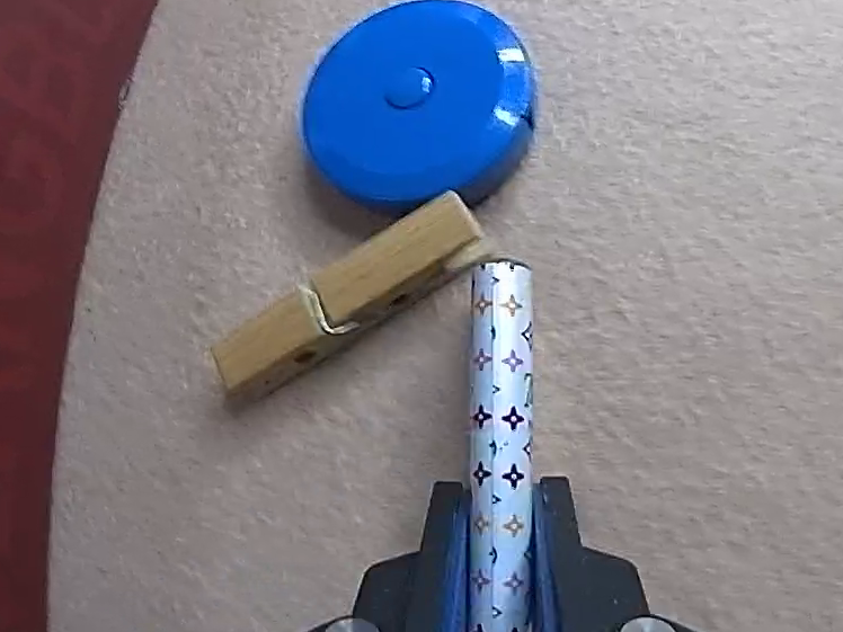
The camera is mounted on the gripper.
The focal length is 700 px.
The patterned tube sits 11 cm from the camera.
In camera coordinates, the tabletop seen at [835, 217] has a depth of 13 cm.
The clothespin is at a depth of 13 cm.
